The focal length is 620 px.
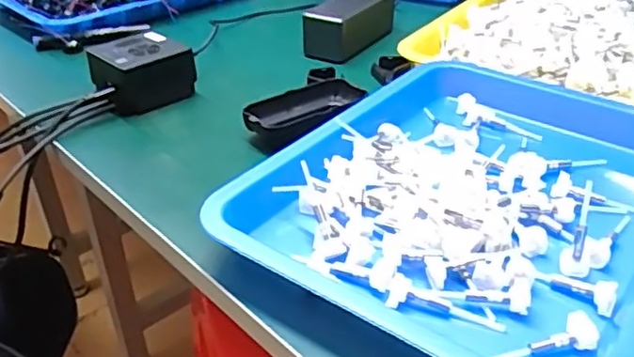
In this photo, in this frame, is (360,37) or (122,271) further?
(122,271)

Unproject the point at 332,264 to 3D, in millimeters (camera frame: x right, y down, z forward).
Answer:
(9, 53, 381)

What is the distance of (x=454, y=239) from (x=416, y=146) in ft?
0.330

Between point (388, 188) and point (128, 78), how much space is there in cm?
27.6

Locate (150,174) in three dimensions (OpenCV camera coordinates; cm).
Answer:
(-13.2, -0.3, 49.5)

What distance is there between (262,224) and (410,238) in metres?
0.101

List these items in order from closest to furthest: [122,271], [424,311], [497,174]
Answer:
[424,311] < [497,174] < [122,271]

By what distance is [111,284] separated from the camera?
1163 mm

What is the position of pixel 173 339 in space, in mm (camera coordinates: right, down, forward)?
(-295, 332, 1282)

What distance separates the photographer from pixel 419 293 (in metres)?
0.361

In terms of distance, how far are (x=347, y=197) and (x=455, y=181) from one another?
3.01 inches

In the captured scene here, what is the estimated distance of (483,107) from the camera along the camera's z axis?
21.72 inches

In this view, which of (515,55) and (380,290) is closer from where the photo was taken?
(380,290)

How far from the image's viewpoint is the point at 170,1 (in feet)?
2.618

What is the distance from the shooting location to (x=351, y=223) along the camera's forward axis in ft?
1.336

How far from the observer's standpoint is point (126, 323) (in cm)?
120.7

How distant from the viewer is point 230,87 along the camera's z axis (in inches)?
24.72

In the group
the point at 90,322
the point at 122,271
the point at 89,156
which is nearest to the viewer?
the point at 89,156

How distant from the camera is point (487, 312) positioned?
1.159 feet

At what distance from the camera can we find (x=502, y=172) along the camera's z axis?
457 millimetres

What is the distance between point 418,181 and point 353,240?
0.071 metres

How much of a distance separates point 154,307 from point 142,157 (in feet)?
2.578

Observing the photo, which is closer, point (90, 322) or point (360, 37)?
point (360, 37)
